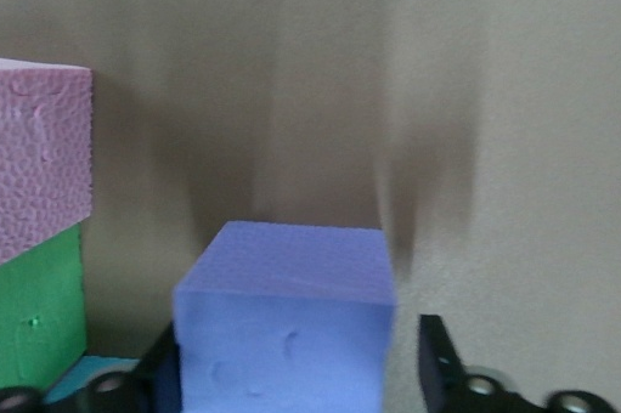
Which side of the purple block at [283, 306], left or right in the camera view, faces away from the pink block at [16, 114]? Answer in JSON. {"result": "right"}
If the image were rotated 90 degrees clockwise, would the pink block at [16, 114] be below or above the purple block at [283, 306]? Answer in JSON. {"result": "above"}
